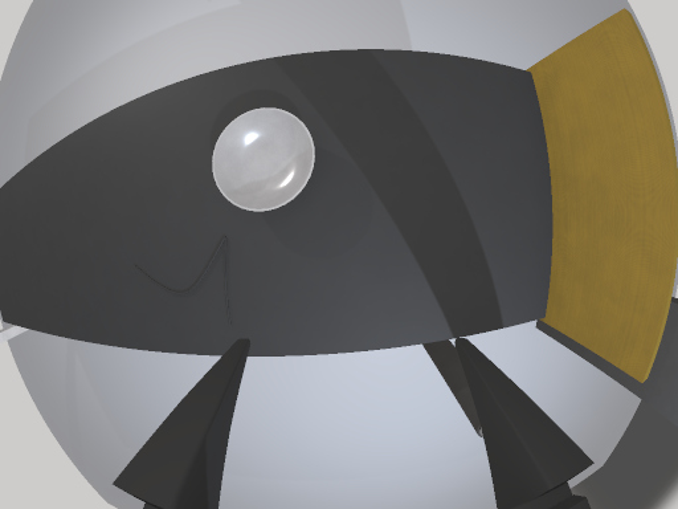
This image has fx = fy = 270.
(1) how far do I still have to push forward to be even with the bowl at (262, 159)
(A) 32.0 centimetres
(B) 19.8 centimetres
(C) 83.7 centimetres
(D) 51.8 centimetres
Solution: A
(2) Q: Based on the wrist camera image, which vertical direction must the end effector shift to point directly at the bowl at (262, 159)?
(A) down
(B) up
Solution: B
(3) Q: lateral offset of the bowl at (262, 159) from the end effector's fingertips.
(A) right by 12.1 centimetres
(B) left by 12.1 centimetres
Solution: B
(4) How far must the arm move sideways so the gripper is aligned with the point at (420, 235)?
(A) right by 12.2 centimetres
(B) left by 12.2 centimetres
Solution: A
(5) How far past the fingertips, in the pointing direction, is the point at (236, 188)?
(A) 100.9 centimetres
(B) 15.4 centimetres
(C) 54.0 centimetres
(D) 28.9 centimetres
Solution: D
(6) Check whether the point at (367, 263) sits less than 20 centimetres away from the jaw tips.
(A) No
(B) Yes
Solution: A
